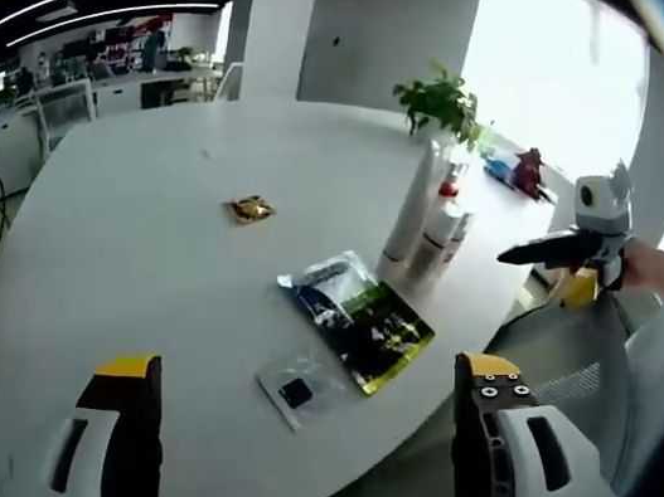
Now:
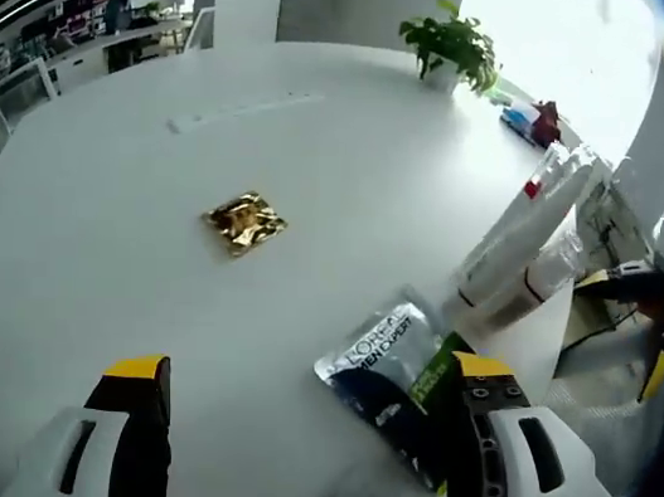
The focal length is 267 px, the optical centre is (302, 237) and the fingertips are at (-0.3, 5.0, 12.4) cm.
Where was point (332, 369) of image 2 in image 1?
[289, 283]
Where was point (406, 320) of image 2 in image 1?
[344, 267]
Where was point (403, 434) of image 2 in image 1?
[336, 335]
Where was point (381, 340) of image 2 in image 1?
[325, 273]
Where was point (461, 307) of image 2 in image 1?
[387, 263]
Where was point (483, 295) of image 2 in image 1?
[401, 252]
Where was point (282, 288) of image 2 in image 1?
[268, 242]
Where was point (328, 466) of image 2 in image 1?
[277, 343]
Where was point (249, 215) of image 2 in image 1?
[253, 206]
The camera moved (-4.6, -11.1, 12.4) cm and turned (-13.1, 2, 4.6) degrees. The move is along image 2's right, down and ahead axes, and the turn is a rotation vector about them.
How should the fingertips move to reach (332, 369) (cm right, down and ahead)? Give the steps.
Same point in image 1: (289, 283)
Lens distortion: too large to triangulate
Depth by eye ~ 17.7 cm
Right of the camera ~ 2.1 cm
Down from the camera ~ 9.6 cm
Offset = (right, down, depth) - fingertips = (2.1, 9.6, 17.7) - (-0.3, 5.0, 12.4) = (2.4, 4.6, 5.3) cm
If I closed now, would that point be between the fingertips? no
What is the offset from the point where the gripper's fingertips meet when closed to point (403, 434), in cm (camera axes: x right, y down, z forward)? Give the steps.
Same point in image 1: (336, 335)
Lens distortion: too large to triangulate
Depth by eye ~ 14.5 cm
Right of the camera ~ 7.4 cm
Down from the camera ~ 14.4 cm
Offset = (right, down, depth) - fingertips = (7.4, 14.4, 14.5) - (-0.3, 5.0, 12.4) = (7.7, 9.4, 2.1) cm
If I closed now, would that point be between the fingertips? no
